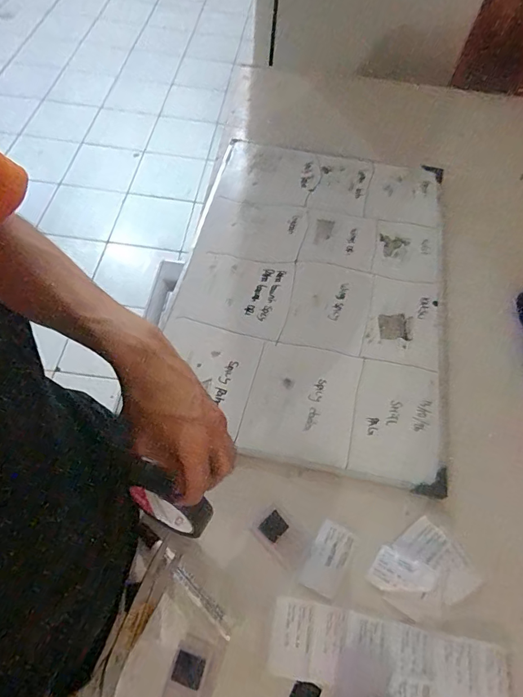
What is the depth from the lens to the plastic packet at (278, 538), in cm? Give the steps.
Edge pixels: (259, 516), (304, 559)
Real size across the view ≈ 6.9 cm
Apparent size = √((304 − 259)² + (559 − 516)²) = 62 px
Focal length ≈ 440 px
Distance = focal length × real size / apparent size = 440 × 6.9 / 62 = 49.0 cm
